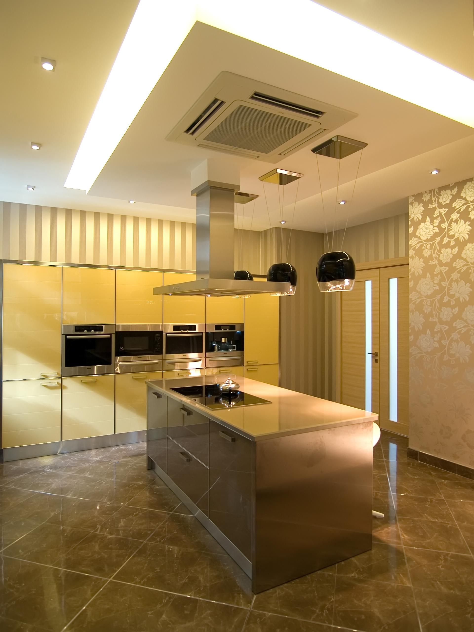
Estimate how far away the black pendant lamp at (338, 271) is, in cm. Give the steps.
Opposite edges: (335, 251), (335, 291)
Physical span ≈ 25.9 cm
Span in pixels = 291 - 251 = 40 px
Focal length ≈ 400 px
Distance from the camera = focal length · physical span / span in pixels = 400 · 25.9 / 40 = 259.0 cm
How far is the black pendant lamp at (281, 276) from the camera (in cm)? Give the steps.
Opposite edges: (281, 263), (281, 295)
Physical span ≈ 24.5 cm
Span in pixels = 295 - 263 = 32 px
Distance from the camera = focal length · physical span / span in pixels = 400 · 24.5 / 32 = 306.2 cm
